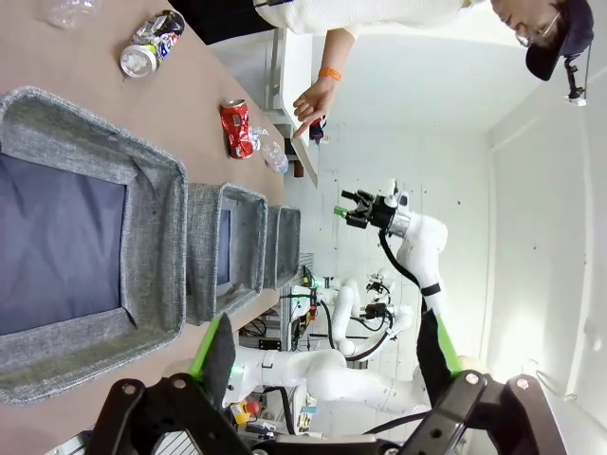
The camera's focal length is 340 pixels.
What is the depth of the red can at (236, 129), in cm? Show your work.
Actual size ~ 5.1 cm
Endpoints: (225, 131), (249, 127)
Size in the image = sqrt((249 - 225)**2 + (131 - 127)**2) = 24 px
Depth = focal length * actual size / size in the image = 340 * 5.1 / 24 = 72.2 cm
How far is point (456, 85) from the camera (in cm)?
240.5
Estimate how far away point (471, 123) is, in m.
3.068
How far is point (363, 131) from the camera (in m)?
3.471
